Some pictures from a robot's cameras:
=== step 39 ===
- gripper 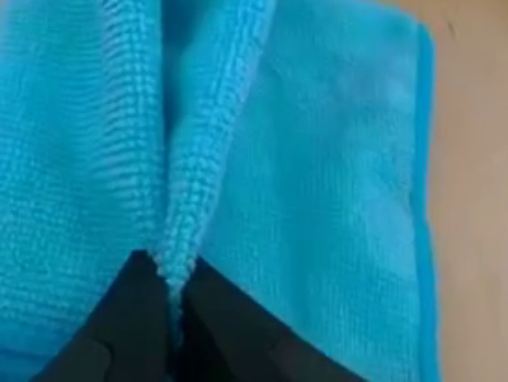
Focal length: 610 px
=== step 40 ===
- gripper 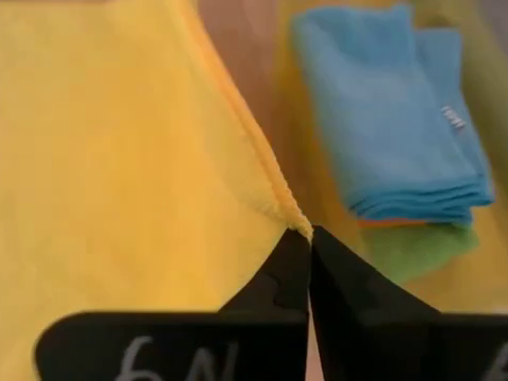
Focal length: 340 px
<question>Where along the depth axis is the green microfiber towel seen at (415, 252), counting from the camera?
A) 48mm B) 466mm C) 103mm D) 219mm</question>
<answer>D)</answer>
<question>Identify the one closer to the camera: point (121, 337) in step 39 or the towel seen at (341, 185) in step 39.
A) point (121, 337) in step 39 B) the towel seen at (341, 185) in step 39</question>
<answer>A)</answer>
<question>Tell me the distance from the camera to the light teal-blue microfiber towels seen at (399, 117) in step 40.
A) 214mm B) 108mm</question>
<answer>A)</answer>
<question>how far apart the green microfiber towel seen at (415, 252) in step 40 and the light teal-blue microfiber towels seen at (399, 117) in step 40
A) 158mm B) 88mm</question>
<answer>B)</answer>
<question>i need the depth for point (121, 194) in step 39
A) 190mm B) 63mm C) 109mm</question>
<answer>C)</answer>
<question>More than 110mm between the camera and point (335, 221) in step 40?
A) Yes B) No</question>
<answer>A)</answer>
